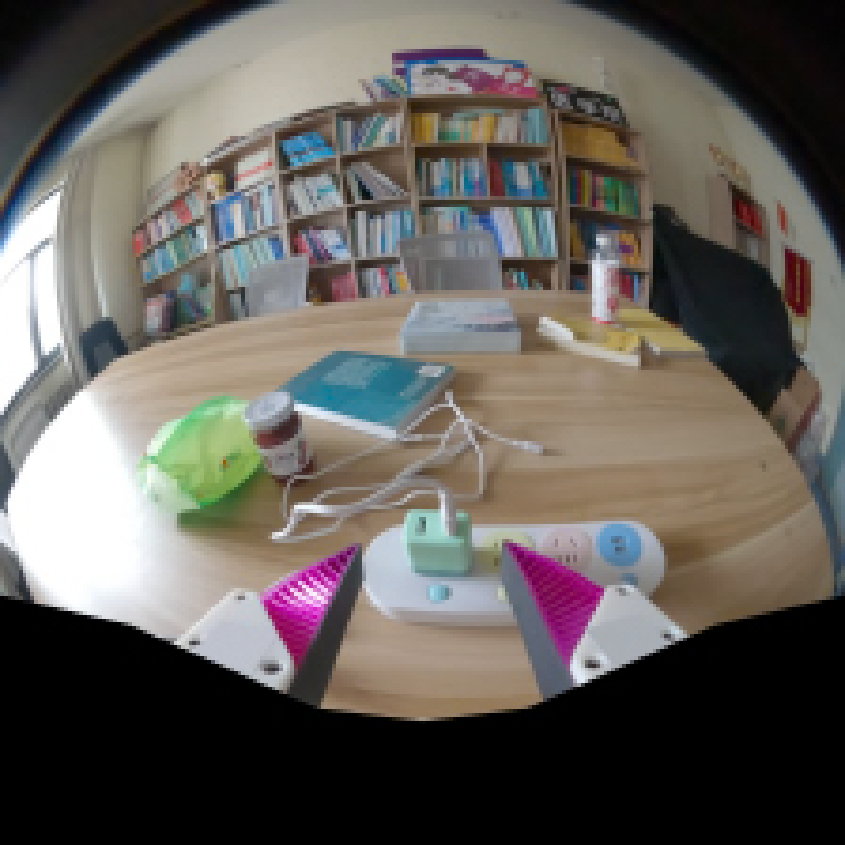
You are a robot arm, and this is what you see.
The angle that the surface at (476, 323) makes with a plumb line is 88 deg.
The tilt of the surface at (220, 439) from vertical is 37 deg.
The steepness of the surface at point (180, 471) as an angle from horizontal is 43 deg.
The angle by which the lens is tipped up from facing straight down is 54 deg.
